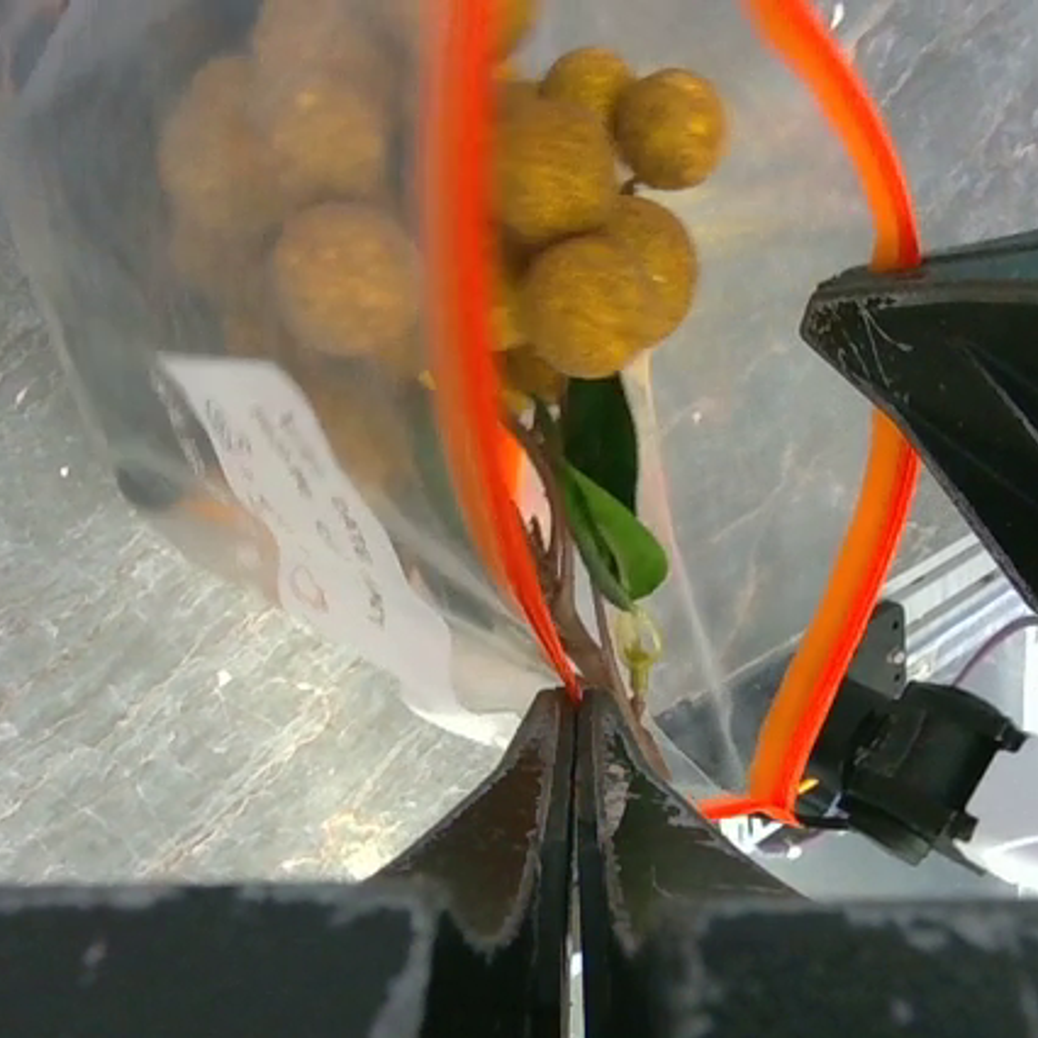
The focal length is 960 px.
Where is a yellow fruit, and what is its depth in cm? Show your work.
Pixel: (668, 120)
Edges: (670, 69), (670, 188)
Span in the image = 188 - 69 = 119 px
Real span ≈ 1.9 cm
Depth = focal length * real span / span in the image = 960 * 1.9 / 119 = 15.3 cm
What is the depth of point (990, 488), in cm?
17.4
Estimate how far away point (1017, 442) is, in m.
0.17
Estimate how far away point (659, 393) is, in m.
0.46
